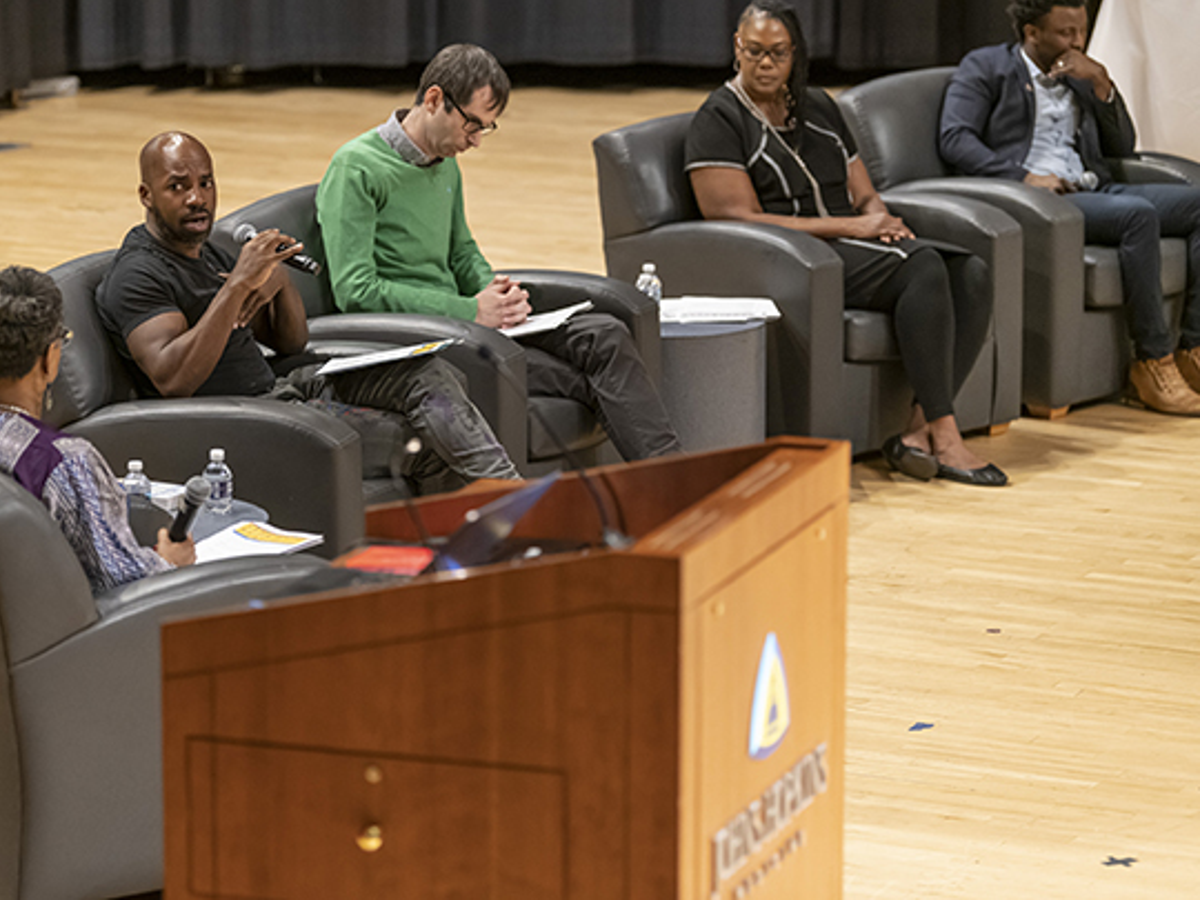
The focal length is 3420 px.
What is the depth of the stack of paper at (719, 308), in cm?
798.1
